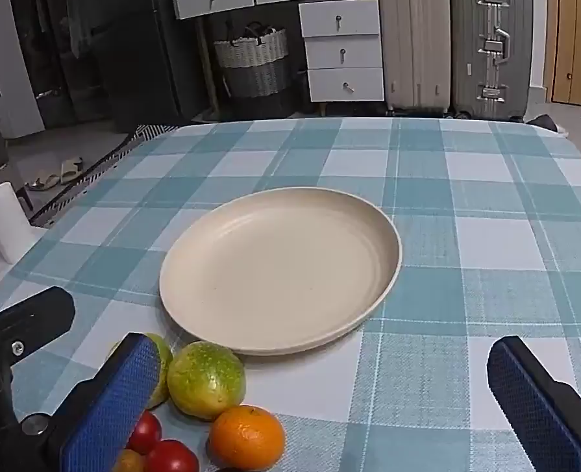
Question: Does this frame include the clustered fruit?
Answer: Yep.

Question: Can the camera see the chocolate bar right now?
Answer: Nope.

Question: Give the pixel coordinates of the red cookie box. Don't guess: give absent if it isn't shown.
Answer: absent

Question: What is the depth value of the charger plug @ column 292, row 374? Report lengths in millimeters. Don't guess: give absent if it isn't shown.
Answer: absent

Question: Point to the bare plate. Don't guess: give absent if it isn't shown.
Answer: column 280, row 269

